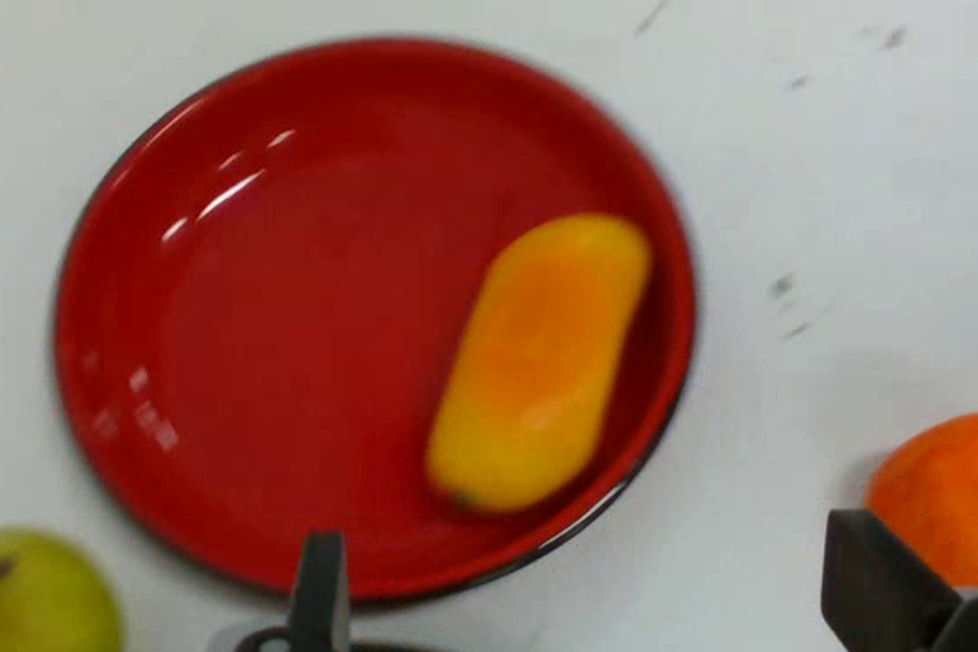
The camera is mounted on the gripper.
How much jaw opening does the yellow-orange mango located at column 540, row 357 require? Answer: 5.4 centimeters.
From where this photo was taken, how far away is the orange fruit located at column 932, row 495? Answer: 34.9 centimeters.
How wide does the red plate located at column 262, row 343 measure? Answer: 23.4 centimeters.
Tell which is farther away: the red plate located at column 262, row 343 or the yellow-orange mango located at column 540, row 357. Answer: The red plate.
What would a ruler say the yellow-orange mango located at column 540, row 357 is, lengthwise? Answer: 11.6 centimeters.
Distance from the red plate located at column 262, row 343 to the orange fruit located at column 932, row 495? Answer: 24.8 centimeters.
